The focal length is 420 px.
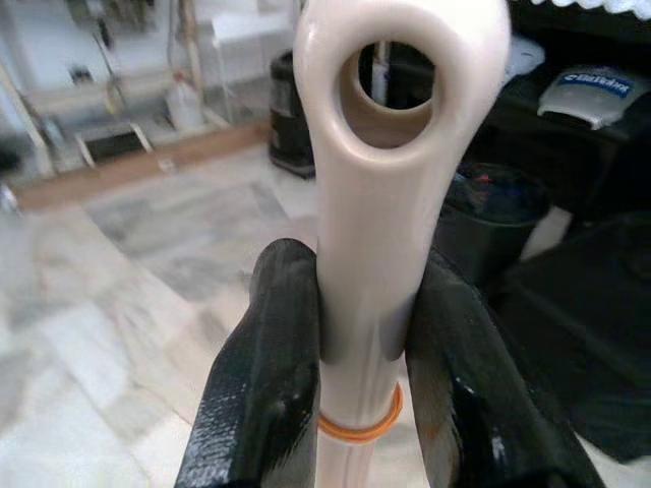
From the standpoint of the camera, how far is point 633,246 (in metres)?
0.953

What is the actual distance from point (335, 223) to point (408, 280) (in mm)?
17

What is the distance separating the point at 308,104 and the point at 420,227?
2.6cm

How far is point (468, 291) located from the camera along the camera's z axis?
78 millimetres

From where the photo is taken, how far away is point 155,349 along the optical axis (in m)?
1.043

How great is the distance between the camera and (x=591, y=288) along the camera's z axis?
85.8 cm

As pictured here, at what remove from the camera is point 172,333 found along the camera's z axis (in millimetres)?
1080

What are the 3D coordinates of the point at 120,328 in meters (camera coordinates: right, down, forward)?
(-0.553, 0.230, 1.094)

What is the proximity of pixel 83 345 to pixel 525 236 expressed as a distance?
1137 millimetres

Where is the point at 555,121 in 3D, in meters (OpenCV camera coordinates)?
(0.521, -0.278, 0.956)

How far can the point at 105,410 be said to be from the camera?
0.921m

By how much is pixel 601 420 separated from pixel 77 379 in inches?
45.26

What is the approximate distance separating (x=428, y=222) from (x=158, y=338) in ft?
3.701

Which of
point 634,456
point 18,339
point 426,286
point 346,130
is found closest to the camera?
point 346,130

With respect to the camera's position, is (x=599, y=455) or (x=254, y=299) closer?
(x=254, y=299)

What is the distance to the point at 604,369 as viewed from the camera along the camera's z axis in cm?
78.7

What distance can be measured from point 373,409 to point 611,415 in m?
0.941

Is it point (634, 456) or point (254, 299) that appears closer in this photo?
point (254, 299)

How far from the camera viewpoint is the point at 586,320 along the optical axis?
81.3 centimetres

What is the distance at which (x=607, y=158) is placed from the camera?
0.947 m

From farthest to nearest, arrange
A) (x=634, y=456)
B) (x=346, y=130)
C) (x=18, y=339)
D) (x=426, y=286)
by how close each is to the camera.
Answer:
(x=18, y=339)
(x=634, y=456)
(x=426, y=286)
(x=346, y=130)

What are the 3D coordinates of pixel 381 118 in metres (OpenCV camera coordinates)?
(0.009, -0.021, 0.069)

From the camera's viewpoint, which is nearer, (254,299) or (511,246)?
(254,299)
